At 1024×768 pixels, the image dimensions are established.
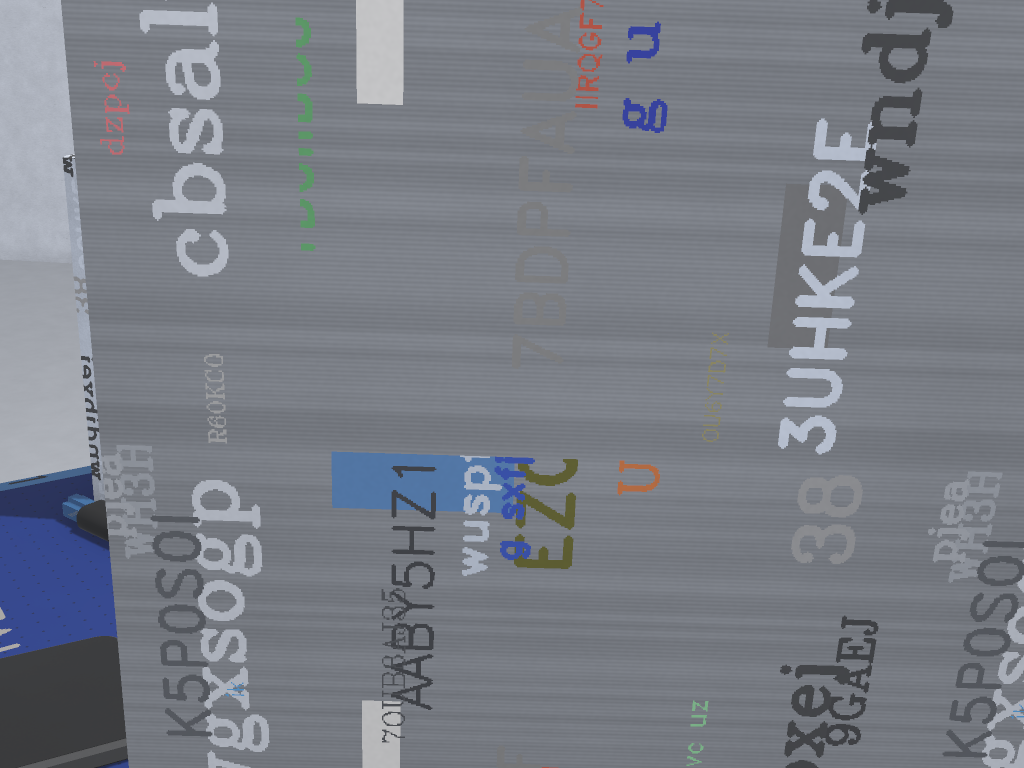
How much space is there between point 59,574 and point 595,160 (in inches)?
17.14

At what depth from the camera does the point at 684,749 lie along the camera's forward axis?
15.9cm

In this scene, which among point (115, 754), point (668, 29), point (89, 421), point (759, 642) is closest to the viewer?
point (668, 29)

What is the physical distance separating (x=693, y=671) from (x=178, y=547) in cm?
7.1

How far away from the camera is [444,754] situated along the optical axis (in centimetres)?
15.9

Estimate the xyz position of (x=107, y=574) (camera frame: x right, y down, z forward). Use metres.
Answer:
(-0.178, 0.084, 0.500)

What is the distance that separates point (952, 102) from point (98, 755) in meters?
0.345

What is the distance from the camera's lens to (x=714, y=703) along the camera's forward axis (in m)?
0.156

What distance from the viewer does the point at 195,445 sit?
0.143m

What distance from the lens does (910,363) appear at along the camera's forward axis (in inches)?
5.53

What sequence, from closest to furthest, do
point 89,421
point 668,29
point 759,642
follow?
point 668,29 → point 759,642 → point 89,421

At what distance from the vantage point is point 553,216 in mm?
134

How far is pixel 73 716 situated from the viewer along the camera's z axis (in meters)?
0.391

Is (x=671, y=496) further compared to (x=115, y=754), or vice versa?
(x=115, y=754)

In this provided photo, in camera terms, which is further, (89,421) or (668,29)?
(89,421)

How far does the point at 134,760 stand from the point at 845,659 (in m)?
0.099

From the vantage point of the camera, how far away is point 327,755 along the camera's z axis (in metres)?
0.159

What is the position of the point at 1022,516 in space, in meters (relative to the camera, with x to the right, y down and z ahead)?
(0.066, 0.017, 0.147)

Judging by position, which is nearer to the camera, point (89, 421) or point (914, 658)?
point (914, 658)

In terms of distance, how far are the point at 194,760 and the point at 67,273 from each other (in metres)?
3.991

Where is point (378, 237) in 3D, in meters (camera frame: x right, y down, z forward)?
(-0.016, -0.017, 0.135)

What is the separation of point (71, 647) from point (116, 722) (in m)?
0.055

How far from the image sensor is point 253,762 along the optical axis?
0.522ft
